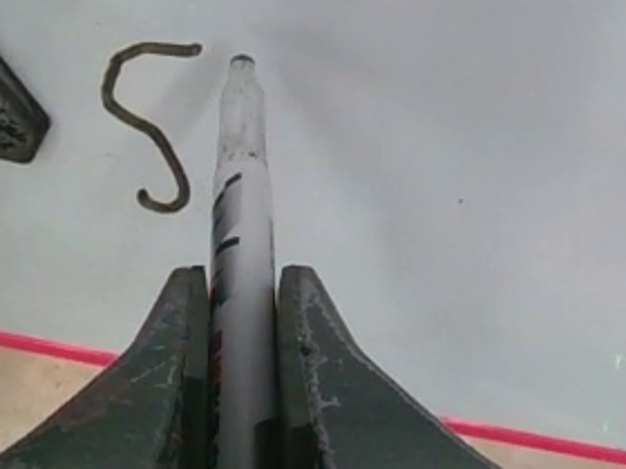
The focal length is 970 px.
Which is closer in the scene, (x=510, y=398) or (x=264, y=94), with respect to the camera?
(x=264, y=94)

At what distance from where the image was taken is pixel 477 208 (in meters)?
0.218

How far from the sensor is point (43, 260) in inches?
9.34

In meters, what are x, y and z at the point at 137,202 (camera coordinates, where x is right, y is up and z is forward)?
(-0.040, 0.008, 0.221)

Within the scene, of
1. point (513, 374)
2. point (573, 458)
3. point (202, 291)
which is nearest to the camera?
point (202, 291)

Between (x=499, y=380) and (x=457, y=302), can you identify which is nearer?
(x=457, y=302)

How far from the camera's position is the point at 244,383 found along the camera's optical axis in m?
0.101

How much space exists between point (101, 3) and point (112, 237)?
0.066m

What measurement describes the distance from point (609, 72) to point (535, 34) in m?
0.018

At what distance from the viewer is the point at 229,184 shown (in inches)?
6.34

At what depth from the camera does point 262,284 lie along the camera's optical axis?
126mm

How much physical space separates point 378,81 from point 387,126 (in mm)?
12

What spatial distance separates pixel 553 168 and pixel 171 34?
86 mm

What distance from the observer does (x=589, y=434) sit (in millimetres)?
276

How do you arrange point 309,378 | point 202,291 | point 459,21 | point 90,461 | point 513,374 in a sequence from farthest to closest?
point 513,374
point 459,21
point 202,291
point 309,378
point 90,461

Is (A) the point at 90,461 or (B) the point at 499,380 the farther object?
(B) the point at 499,380

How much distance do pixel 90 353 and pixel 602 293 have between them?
13.3cm

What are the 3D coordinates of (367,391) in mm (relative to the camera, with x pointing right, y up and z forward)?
(5, -15, 94)

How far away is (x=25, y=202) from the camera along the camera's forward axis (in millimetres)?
224

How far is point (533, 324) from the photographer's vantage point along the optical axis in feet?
0.802

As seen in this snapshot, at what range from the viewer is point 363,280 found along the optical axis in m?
0.237

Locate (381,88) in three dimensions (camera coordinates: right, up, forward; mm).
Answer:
(14, 30, 196)

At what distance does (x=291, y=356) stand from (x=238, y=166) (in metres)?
0.066
